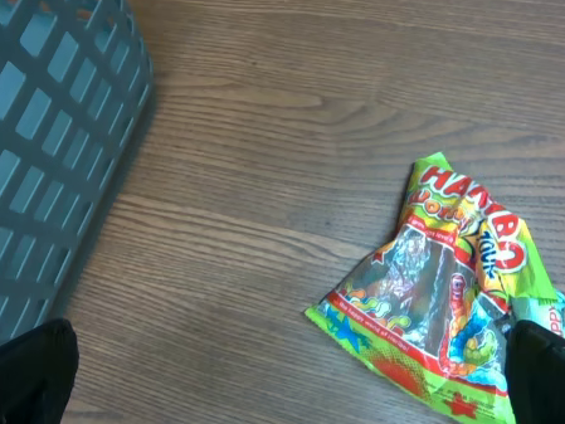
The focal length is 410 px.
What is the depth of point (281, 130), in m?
0.356
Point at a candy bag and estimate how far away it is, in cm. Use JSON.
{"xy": [414, 312], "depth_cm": 26.6}
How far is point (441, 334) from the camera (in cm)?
26.1
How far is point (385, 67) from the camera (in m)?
0.366
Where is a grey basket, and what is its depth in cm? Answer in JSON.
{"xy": [16, 69], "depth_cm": 19.6}
